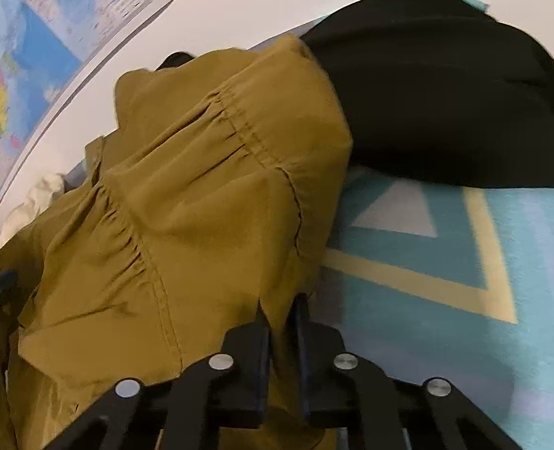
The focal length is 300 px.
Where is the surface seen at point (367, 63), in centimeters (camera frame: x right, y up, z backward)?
(5.8, 10.4, -17.0)

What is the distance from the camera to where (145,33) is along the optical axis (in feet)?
0.89

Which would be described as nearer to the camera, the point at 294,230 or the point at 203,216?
the point at 294,230

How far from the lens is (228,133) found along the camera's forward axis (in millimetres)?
147

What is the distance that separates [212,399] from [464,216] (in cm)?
13.2

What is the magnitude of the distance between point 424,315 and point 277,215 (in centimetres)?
7.6

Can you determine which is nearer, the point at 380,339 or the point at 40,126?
the point at 380,339

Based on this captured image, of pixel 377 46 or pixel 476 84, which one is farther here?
pixel 377 46

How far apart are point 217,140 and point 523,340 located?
6.59 inches

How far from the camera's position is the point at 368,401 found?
6.1 cm

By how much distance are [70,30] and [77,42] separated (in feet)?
0.07

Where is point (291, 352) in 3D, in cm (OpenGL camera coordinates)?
(0.5, -4.7, -10.5)

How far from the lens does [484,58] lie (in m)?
0.13

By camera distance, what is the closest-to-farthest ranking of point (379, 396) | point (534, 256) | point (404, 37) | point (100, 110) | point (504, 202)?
point (379, 396) → point (534, 256) → point (504, 202) → point (404, 37) → point (100, 110)

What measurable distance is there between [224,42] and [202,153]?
204 millimetres

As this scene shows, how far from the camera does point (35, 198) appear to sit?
0.45 meters

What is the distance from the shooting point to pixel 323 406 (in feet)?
0.21

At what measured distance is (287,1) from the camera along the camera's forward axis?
238 millimetres

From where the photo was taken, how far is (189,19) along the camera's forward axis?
0.26 m

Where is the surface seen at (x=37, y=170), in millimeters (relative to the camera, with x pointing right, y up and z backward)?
(-486, 113, -468)

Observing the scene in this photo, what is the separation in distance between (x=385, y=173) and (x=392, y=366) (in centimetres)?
10.6

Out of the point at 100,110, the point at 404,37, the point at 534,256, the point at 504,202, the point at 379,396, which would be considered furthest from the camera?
the point at 100,110

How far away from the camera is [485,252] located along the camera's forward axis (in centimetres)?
11.1
